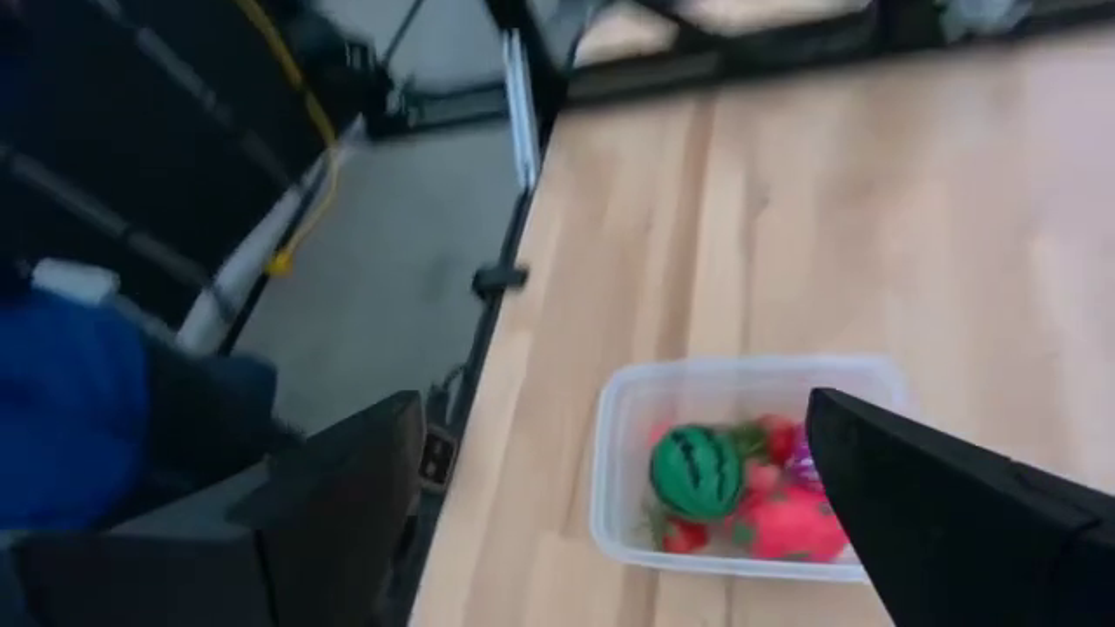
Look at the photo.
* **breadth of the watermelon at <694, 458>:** 54 millimetres
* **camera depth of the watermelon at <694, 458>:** 332 millimetres
